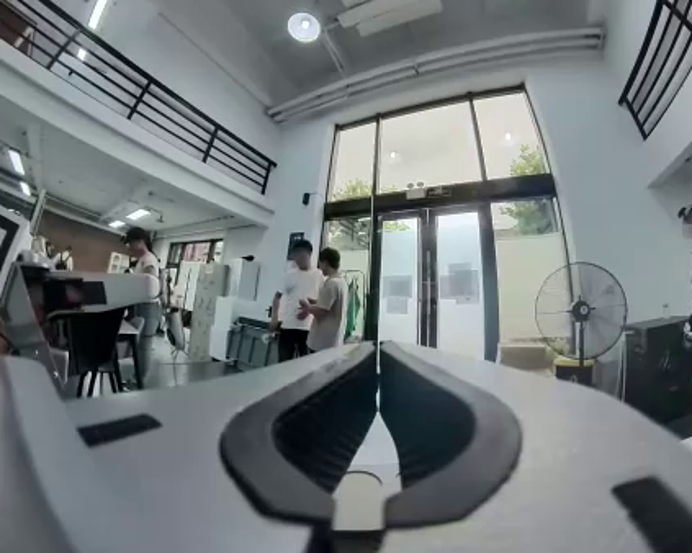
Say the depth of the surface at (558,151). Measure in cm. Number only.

222.7

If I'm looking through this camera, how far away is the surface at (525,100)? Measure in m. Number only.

2.605

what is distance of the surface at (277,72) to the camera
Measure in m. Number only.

4.291

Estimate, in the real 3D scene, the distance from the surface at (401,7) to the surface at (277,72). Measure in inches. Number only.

127.2

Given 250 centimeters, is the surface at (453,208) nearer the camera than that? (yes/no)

no

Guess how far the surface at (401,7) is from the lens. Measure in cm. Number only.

222.2

